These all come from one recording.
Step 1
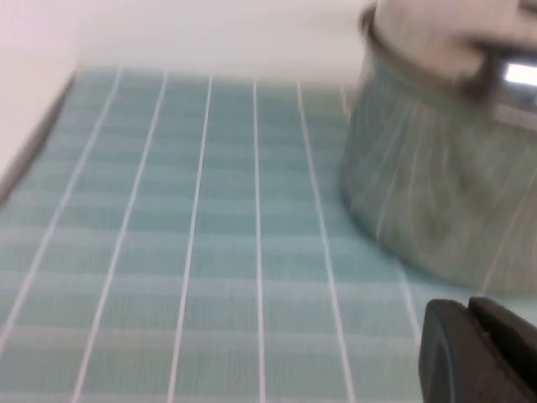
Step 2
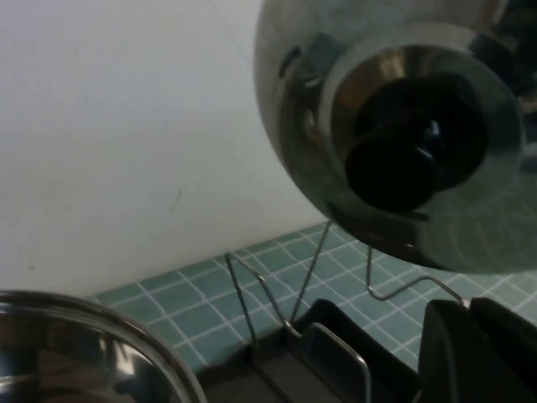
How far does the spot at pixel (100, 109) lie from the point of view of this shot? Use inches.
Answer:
17.6 inches.
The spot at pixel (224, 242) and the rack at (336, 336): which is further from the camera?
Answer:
The spot at pixel (224, 242).
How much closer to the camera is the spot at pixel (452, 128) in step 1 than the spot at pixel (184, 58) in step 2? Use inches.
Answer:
6.7 inches.
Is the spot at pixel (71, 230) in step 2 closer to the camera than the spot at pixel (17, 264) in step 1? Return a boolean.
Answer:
False
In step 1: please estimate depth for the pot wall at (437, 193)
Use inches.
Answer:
13.0 inches.
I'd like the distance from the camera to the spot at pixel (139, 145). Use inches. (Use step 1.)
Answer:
18.7 inches.
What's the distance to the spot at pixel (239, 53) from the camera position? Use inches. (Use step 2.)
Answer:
19.7 inches.
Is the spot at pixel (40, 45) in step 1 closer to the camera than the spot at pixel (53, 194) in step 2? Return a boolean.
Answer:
False
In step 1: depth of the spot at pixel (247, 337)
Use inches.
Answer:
12.4 inches.
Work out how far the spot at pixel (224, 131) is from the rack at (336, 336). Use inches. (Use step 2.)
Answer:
9.7 inches.
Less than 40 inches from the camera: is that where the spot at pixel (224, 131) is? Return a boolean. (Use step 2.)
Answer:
True
